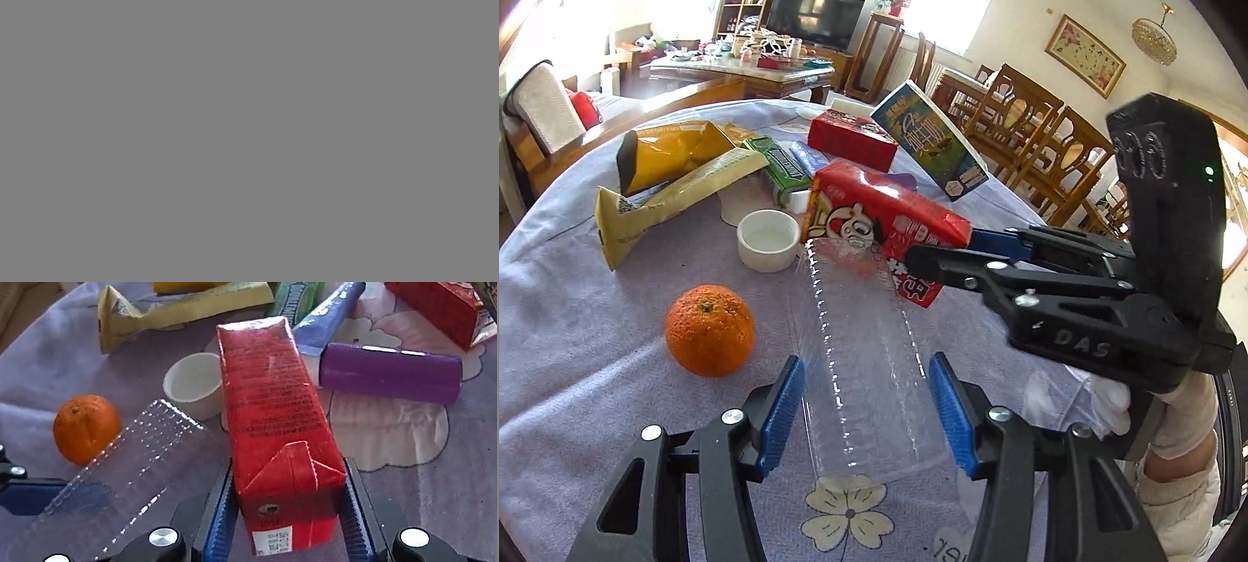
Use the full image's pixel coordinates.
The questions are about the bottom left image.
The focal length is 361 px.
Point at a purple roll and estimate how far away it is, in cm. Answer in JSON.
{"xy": [389, 373], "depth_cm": 18.2}
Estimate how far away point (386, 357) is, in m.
0.185
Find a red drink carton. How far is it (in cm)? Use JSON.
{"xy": [276, 419], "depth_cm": 11.6}
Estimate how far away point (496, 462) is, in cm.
15.8
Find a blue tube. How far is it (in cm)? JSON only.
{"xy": [334, 314], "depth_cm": 22.4}
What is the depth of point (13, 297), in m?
2.081
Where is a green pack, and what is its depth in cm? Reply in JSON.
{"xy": [299, 291], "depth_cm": 24.9}
